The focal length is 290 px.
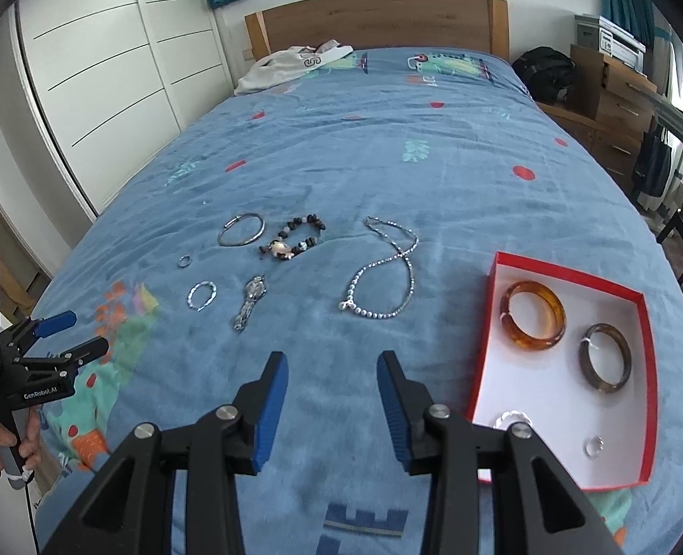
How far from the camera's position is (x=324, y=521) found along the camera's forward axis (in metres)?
0.154

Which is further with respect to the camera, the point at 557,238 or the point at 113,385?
the point at 557,238

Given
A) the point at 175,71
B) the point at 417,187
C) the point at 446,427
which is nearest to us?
the point at 446,427

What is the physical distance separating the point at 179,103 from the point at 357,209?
1.510 m

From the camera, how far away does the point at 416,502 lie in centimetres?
15.4

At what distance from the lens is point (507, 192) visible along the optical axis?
0.359 m

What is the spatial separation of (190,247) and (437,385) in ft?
1.194

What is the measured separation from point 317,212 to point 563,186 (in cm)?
42.1

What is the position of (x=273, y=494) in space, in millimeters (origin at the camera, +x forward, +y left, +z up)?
(171, 52, -171)

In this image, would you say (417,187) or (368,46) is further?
(368,46)

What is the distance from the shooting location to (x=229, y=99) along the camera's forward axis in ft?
3.629

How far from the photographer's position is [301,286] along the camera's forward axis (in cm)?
29.5

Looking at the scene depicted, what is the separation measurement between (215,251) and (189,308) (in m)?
0.090

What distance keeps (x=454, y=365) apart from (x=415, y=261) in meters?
0.118

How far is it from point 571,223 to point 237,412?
0.440 metres

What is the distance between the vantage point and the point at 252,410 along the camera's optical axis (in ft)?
0.241

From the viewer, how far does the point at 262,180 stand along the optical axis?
0.457 meters

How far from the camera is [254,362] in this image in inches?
9.82

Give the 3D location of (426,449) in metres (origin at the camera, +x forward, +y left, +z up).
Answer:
(0.063, -0.023, -0.045)

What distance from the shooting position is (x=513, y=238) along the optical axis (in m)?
0.299

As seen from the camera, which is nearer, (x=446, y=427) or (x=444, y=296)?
(x=446, y=427)

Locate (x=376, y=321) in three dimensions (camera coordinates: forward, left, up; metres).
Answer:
(0.253, -0.032, -0.039)

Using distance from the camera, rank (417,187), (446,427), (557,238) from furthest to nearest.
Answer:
(417,187) > (557,238) > (446,427)
